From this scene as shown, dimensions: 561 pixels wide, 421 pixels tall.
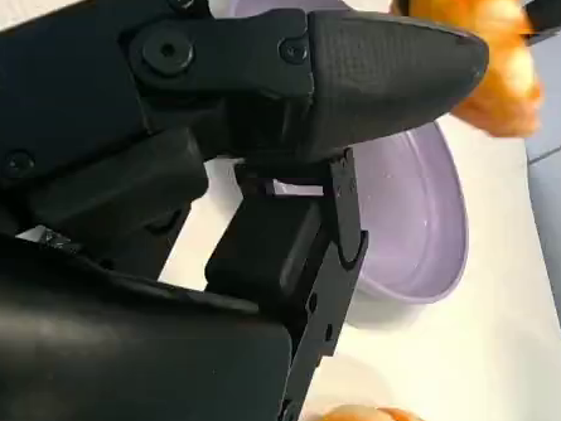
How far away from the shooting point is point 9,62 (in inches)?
2.54

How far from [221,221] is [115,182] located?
0.14 m

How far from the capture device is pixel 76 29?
2.64 inches

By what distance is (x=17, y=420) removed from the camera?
4.6cm

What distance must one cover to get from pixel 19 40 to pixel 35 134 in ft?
0.04

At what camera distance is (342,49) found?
76mm

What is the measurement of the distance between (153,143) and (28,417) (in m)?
0.04

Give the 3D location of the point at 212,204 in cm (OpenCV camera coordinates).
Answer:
(-2.8, -0.2, 21.0)

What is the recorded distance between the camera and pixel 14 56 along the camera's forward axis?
0.07 meters

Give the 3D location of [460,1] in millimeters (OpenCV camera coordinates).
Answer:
(81, -94, 220)

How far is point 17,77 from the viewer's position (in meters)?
0.06

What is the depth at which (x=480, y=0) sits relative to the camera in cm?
21.8

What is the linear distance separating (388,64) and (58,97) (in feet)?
0.16

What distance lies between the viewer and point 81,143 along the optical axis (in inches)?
2.53

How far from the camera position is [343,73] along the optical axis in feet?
0.25

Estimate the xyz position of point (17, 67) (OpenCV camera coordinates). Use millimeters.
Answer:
(-34, -18, 65)

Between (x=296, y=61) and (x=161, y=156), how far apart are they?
0.02 meters
